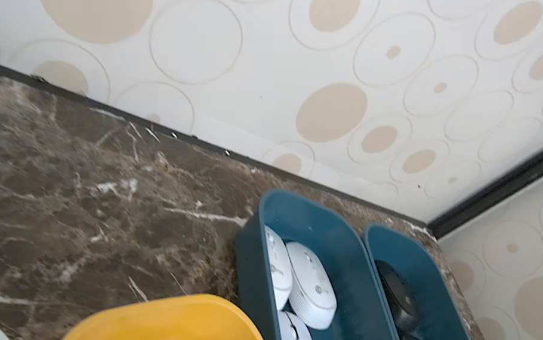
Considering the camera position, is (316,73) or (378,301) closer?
(378,301)

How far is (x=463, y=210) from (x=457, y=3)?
47.1 cm

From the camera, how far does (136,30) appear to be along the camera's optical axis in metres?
0.419

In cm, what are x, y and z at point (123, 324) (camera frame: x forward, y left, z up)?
(25.9, 10.0, -9.6)

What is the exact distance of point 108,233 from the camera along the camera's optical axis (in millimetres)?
350

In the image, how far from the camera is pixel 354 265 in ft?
1.587

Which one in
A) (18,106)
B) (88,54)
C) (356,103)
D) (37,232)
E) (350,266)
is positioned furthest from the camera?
(356,103)

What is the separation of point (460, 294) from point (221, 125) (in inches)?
21.18

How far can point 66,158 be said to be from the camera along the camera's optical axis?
1.197ft

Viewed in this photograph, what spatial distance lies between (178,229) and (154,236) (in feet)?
0.100

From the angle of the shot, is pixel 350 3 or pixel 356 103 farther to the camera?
pixel 356 103

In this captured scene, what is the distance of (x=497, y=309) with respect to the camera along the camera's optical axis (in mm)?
771

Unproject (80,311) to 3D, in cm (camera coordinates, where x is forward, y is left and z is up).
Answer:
(29.7, 14.8, -10.2)

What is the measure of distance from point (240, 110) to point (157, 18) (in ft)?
0.531

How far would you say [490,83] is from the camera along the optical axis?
1.981 ft

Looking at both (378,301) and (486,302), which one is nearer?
(378,301)

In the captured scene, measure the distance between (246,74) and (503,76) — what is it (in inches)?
14.79

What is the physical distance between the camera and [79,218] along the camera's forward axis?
34.0cm

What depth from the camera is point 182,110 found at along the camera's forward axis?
51.1 cm

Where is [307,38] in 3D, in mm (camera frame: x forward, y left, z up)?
(479, -40, 144)

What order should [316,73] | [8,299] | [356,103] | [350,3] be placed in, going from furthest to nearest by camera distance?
[356,103], [316,73], [350,3], [8,299]

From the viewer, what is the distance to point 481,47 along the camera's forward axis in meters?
0.548

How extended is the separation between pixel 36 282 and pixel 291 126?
384mm
